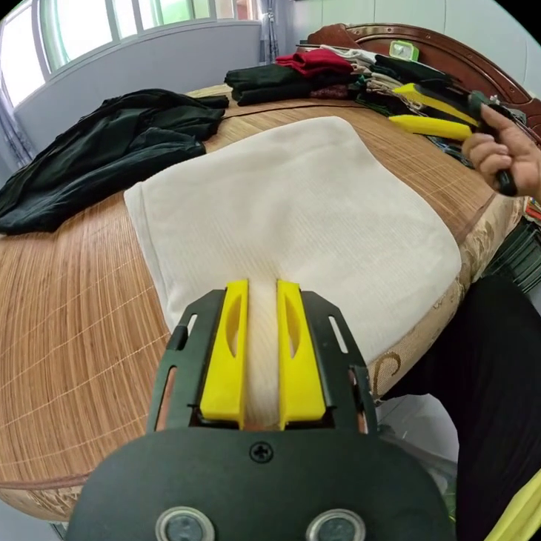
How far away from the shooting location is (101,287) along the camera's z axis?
0.864 feet

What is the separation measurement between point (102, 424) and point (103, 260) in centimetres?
26.6

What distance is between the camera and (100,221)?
36.6cm

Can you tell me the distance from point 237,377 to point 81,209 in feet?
1.895

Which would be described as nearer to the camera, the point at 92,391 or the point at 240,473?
the point at 240,473

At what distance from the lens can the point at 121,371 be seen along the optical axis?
0.623 ft

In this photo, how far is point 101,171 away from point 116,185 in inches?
2.06

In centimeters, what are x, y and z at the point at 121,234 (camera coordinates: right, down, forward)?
(-27.7, -7.4, 33.1)

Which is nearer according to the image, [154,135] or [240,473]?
[240,473]

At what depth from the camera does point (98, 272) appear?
11.14 inches

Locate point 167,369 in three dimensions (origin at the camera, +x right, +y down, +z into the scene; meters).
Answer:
(-0.040, 0.037, 0.069)

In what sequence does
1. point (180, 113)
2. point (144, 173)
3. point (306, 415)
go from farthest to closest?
point (180, 113)
point (144, 173)
point (306, 415)

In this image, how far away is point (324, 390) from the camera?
6.5 cm

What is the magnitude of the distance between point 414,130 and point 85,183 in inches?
46.67

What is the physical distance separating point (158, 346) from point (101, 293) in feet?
0.493

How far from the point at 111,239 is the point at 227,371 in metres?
0.399

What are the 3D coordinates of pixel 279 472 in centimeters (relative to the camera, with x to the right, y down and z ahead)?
(0.3, 5.0, 3.7)

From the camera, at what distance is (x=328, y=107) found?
2.682 feet

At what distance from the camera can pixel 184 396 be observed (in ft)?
0.195

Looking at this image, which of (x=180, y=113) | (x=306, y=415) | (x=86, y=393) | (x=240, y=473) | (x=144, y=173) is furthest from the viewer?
(x=180, y=113)

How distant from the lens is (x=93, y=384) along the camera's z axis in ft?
0.582

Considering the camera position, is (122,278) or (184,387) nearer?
(184,387)

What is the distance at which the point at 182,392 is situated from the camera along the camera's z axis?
0.061 meters
